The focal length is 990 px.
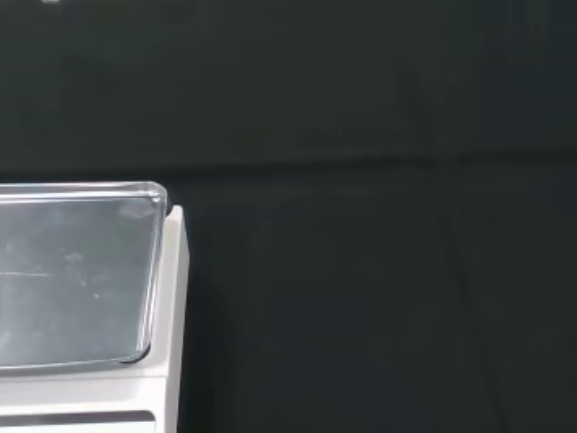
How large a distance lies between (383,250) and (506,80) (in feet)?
0.831

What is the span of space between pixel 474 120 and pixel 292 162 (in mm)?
163

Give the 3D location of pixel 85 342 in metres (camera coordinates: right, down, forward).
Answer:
(-0.116, 0.072, 0.565)

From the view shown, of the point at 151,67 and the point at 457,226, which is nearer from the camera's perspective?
the point at 457,226

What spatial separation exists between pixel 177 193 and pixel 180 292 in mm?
143

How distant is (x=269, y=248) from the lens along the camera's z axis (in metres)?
0.725

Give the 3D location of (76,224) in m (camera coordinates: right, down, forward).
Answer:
(-0.137, 0.005, 0.641)

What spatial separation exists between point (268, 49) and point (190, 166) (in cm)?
18.6

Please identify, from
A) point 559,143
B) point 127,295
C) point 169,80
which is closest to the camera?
point 127,295

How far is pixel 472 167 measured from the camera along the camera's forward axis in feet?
2.605

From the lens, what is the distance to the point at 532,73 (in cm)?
89.6

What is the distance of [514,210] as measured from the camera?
0.755 metres

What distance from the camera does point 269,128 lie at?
0.835m

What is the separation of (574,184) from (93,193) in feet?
1.221

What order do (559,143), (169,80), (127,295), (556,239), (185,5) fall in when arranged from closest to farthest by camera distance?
(127,295), (556,239), (559,143), (169,80), (185,5)

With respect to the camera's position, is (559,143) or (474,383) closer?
(474,383)

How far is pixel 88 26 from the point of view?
962 millimetres

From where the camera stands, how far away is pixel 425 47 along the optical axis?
93.0cm

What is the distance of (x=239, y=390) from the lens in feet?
2.057

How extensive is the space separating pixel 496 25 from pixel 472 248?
0.321 metres

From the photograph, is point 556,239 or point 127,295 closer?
point 127,295

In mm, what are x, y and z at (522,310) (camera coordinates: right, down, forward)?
(159, 64, 678)

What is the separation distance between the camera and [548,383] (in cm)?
63.1
